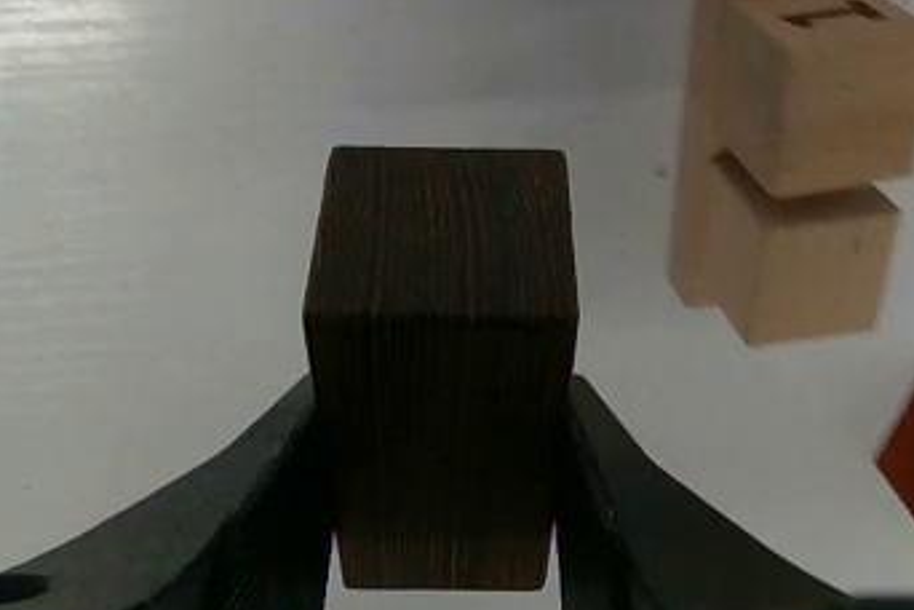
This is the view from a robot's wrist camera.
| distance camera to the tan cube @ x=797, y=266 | 21 cm |
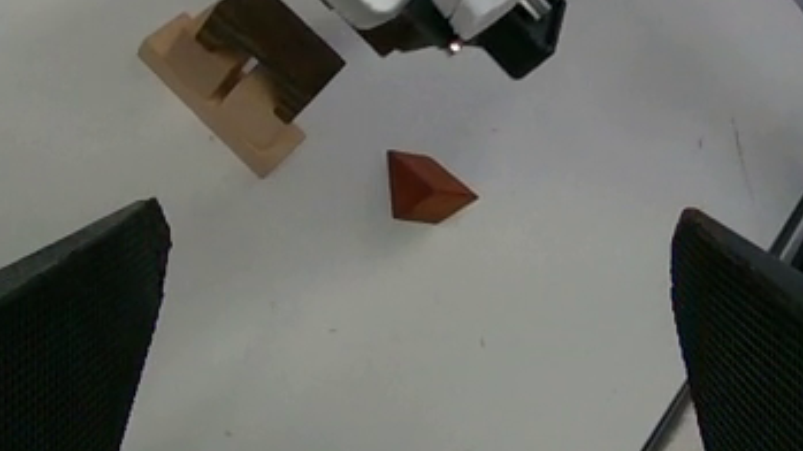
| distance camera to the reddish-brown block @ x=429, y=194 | 47 cm |
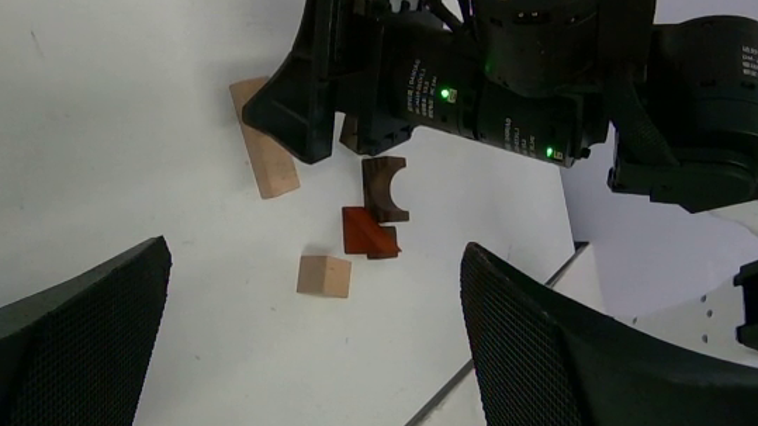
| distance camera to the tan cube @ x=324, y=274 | 42 cm |
